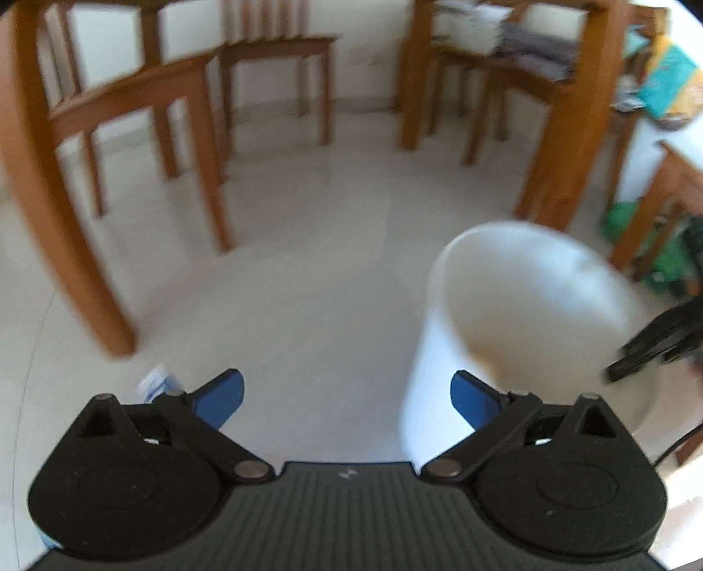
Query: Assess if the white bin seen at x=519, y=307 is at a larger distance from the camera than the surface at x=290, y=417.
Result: no
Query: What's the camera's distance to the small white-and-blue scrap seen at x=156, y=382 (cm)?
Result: approx. 34.1 centimeters
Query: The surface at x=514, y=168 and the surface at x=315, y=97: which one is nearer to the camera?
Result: the surface at x=514, y=168
